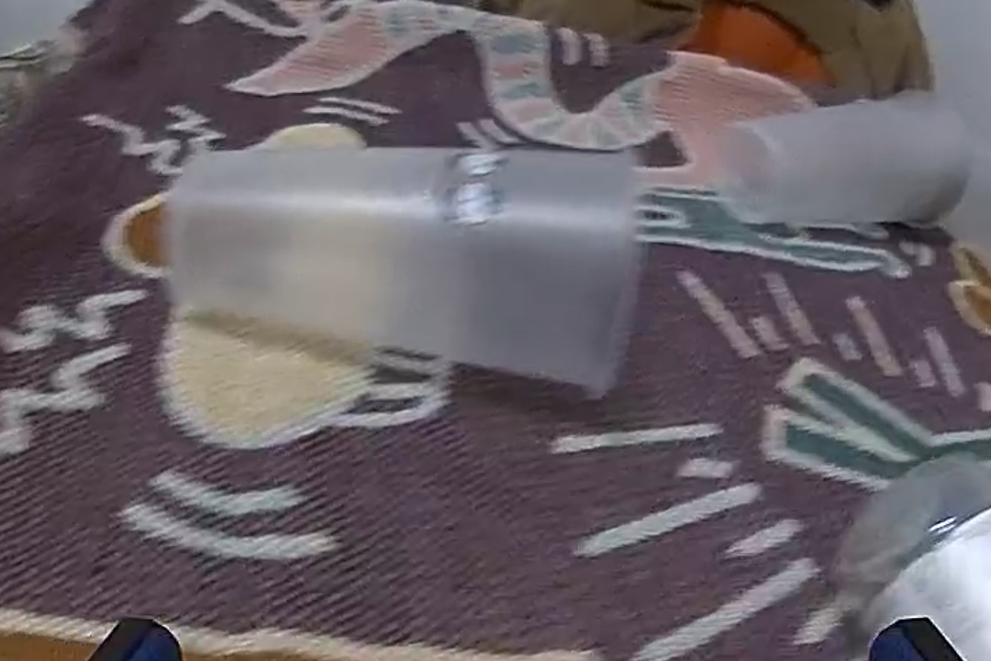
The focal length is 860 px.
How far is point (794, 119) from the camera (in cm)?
43.2
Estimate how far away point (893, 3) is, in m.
0.995
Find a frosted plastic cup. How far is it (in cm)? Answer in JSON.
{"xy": [509, 258], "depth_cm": 25.7}
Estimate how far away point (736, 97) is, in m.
0.528
